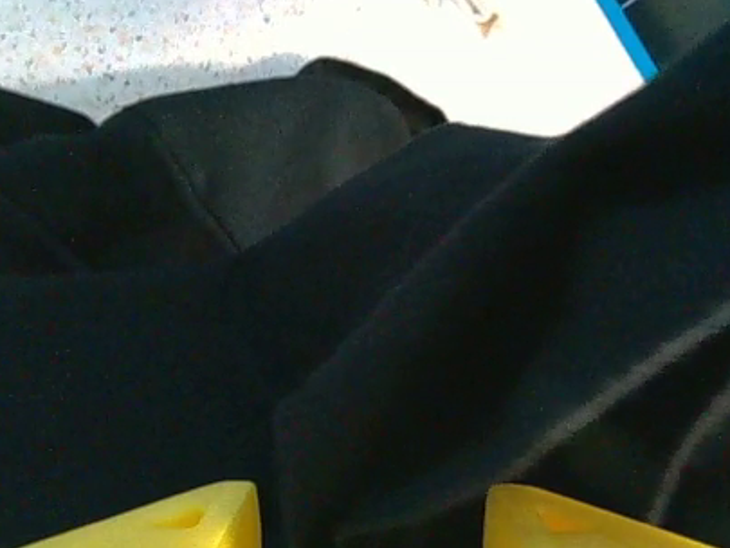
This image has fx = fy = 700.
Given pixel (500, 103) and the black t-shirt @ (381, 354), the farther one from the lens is pixel (500, 103).
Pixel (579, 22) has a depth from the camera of fifty-nine centimetres.
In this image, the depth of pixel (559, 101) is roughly fifty-two centimetres.
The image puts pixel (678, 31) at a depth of sixty-five centimetres.
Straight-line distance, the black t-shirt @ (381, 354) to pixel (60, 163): seventeen centimetres.
